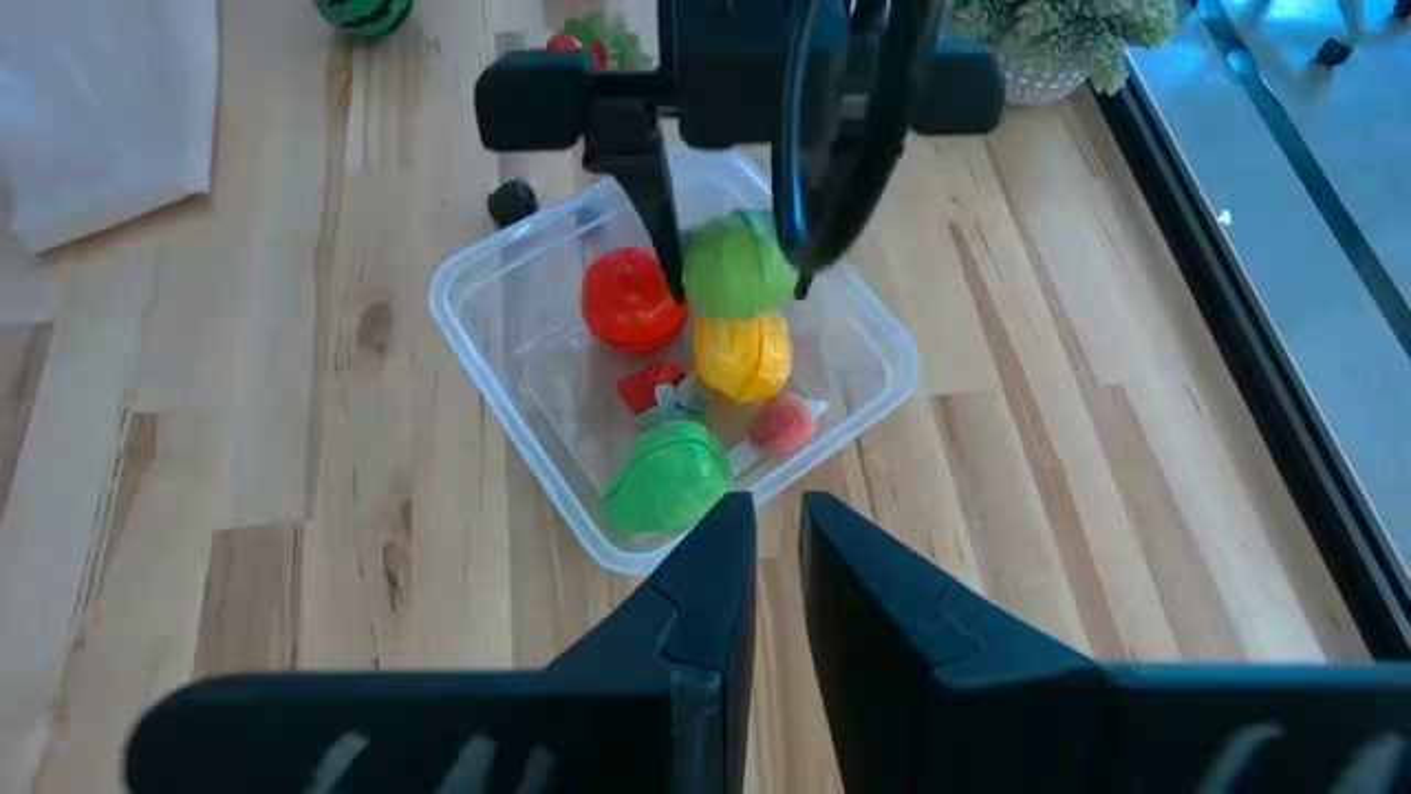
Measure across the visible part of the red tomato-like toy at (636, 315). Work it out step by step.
Real size ~ 5.2 cm
Edge pixels: (602, 259), (656, 349)
Apparent size = sqrt((656 - 602)**2 + (349 - 259)**2) = 105 px
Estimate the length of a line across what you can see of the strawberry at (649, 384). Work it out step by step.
Real size ~ 3.3 cm
Edge pixels: (622, 401), (679, 367)
Apparent size = sqrt((679 - 622)**2 + (401 - 367)**2) = 66 px
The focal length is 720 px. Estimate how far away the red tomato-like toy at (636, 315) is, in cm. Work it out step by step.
Distance = focal length * real size / apparent size = 720 * 5.2 / 105 = 35.7 cm
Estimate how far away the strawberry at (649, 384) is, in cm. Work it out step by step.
Distance = focal length * real size / apparent size = 720 * 3.3 / 66 = 36.0 cm
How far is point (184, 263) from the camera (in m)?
0.374
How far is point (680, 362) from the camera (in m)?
0.374
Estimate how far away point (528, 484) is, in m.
0.345
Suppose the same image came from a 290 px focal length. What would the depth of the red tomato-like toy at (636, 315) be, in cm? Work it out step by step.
Distance = focal length * real size / apparent size = 290 * 5.2 / 105 = 14.4 cm
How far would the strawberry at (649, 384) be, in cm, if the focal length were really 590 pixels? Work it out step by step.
Distance = focal length * real size / apparent size = 590 * 3.3 / 66 = 29.5 cm
